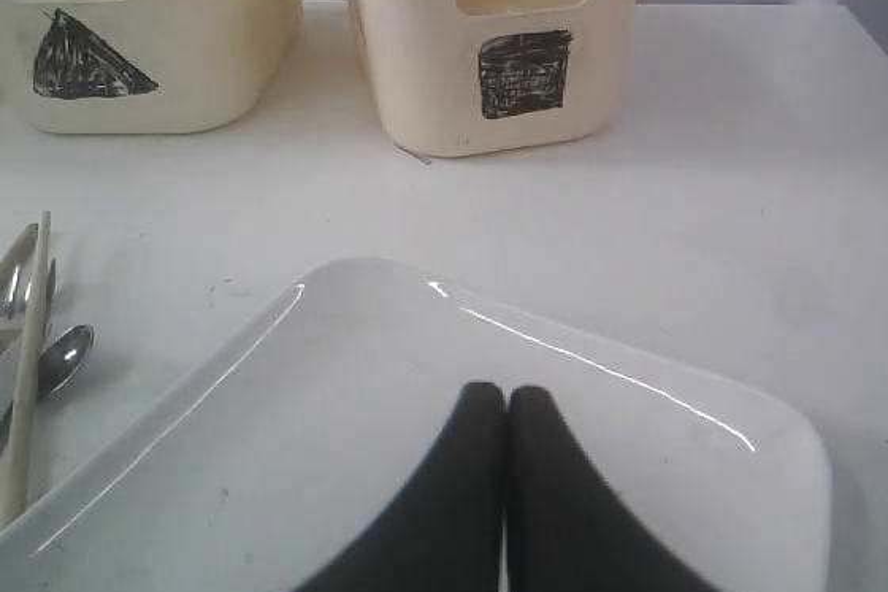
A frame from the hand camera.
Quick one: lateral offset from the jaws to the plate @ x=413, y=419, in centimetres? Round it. Left 4 centimetres.
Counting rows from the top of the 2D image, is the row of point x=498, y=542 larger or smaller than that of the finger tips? Larger.
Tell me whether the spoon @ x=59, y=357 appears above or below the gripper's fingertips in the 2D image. Above.
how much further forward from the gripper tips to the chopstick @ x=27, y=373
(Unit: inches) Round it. 8 inches.
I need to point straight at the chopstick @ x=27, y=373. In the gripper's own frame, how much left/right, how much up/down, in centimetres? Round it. Left 21 centimetres, then down 11 centimetres.
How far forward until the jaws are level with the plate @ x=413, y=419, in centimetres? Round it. 19 centimetres.
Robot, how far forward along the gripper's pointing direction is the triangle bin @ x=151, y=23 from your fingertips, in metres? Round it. 0.38 metres.
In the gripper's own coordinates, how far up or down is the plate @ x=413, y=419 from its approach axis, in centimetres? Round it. Down 12 centimetres.
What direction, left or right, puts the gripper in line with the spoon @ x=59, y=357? Left.
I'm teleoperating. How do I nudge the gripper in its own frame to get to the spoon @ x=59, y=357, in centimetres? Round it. Left 20 centimetres, then down 11 centimetres, then forward 22 centimetres.
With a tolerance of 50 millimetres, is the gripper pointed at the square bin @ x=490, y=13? Yes.
